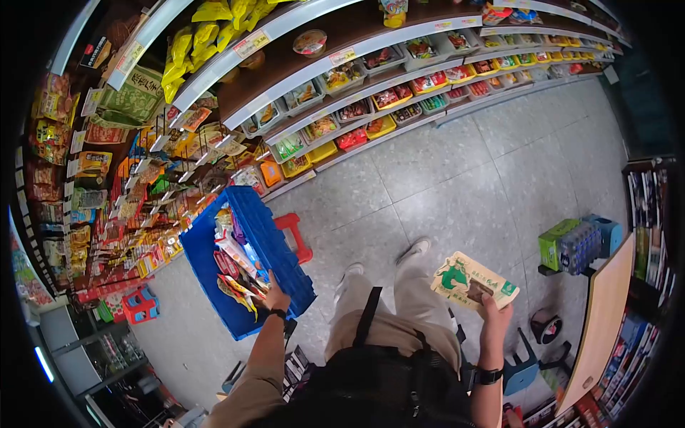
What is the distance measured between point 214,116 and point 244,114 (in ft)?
0.91

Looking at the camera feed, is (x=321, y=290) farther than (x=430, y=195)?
Yes

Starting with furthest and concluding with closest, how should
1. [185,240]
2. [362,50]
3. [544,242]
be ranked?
[544,242] > [185,240] > [362,50]

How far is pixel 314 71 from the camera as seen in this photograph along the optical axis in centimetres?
49.7

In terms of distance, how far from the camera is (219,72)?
0.34 metres

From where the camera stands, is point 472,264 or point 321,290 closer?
point 472,264

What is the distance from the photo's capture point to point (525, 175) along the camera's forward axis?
1.22m

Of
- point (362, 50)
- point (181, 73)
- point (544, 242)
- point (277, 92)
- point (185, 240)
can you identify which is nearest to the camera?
point (181, 73)

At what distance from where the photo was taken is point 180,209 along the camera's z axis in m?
1.25

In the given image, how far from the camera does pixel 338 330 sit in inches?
20.75

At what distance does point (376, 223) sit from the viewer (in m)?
1.47

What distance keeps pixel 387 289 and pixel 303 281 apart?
0.77 m

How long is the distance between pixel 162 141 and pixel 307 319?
1603mm

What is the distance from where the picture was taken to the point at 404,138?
135.4cm

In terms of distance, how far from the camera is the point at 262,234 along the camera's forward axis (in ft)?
2.80

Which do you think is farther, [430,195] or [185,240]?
[430,195]

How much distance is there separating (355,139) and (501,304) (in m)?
1.04

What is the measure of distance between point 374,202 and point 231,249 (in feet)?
3.17

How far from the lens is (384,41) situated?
0.46 meters

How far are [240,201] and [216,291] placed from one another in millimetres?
449

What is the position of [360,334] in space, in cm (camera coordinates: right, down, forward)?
(3.2, 27.6, 47.2)

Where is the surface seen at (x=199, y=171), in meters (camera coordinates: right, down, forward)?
(-0.925, -0.294, 1.139)

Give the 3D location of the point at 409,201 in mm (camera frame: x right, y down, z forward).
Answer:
(413, -116, 1416)
